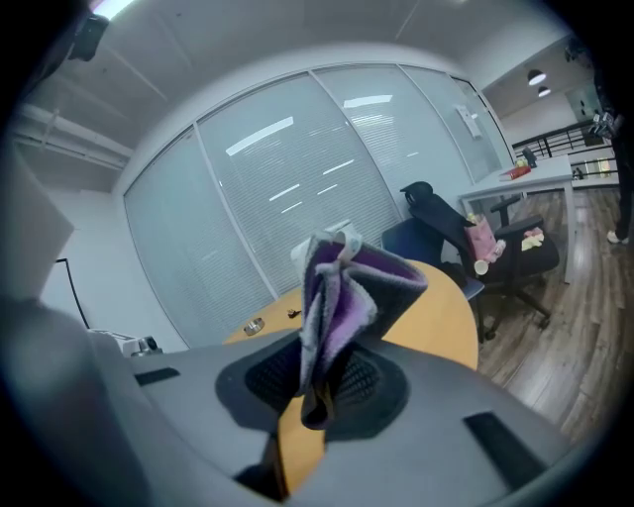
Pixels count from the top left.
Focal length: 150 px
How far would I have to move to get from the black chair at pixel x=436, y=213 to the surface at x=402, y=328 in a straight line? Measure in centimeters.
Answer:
88.6
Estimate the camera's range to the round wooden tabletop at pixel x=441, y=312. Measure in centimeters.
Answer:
26.5
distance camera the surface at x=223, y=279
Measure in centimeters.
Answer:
95.5
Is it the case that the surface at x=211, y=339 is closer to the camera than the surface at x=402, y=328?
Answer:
no
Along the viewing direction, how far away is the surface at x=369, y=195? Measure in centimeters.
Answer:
98.7
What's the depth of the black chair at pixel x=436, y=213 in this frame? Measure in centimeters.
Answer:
80.8
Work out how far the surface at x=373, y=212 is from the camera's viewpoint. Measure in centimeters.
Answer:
100.3
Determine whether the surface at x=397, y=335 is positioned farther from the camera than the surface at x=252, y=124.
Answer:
no
